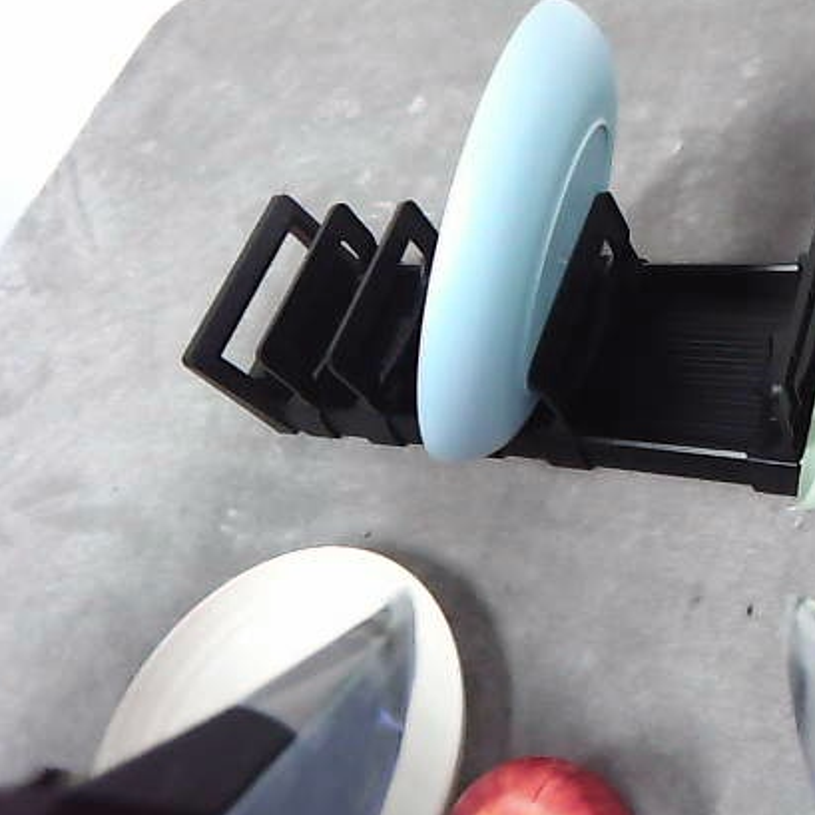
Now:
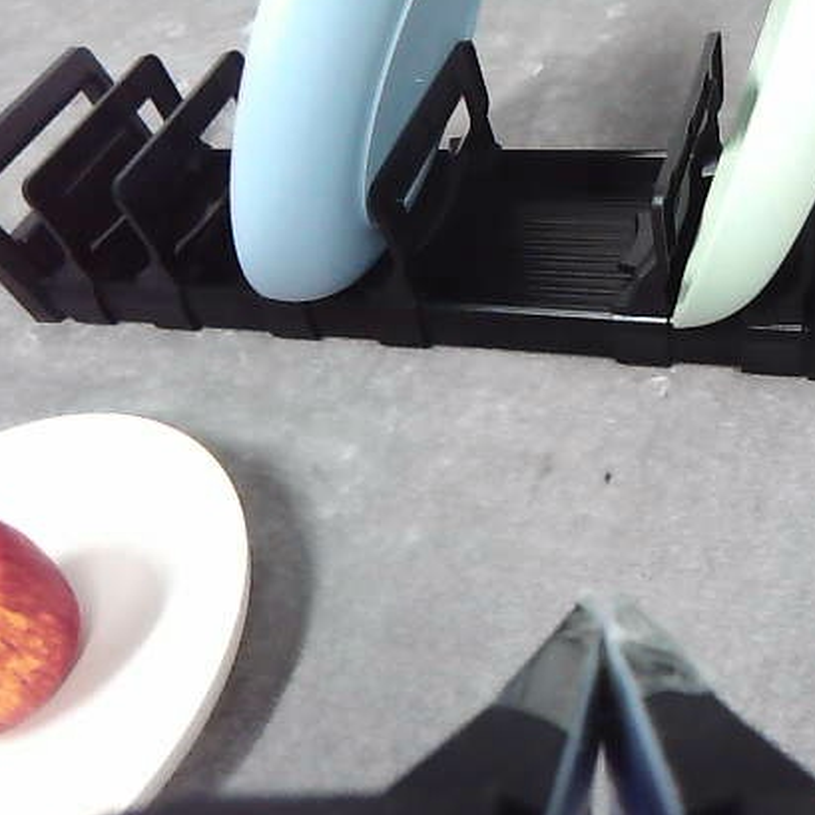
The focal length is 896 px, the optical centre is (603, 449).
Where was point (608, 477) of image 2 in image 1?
[750, 610]
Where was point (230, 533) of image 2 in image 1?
[446, 661]
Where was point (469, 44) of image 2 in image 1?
[608, 196]
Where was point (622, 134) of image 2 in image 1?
[759, 226]
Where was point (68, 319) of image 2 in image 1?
[303, 433]
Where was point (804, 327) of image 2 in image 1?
out of view
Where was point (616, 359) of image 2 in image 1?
[755, 487]
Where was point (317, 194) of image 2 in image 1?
[486, 406]
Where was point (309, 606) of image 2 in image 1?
[512, 718]
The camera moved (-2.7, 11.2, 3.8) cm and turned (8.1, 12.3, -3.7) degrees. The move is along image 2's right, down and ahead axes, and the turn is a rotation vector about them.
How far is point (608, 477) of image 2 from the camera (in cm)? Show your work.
Same point in image 1: (750, 610)
Lens distortion: small
With the camera's turn undone = (750, 610) rotated by (-8.1, -12.3, 3.7) degrees = (543, 746)
Parallax in y = 746 - 477 = 269 px
Pixels from centre = 746 - 449 = 297 px
Depth = (focal length · move down - pixels from centre · move ahead) / parallax = (896 · 11.2 - 297 · 3.8) / 269 = (10035.2 - 1128.6) / 269 = 8906.6 / 269 = 33.1 cm
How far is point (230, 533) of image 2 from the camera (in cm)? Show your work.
Same point in image 1: (446, 661)
Lens distortion: small
With the camera's turn undone = (446, 661) rotated by (-8.1, -12.3, 3.7) degrees = (204, 802)
Parallax in y = 802 - 533 = 269 px
Pixels from centre = 802 - 449 = 353 px
Depth = (focal length · move down - pixels from centre · move ahead) / parallax = (896 · 11.2 - 353 · 3.8) / 269 = (10035.2 - 1341.4) / 269 = 8693.8 / 269 = 32.3 cm
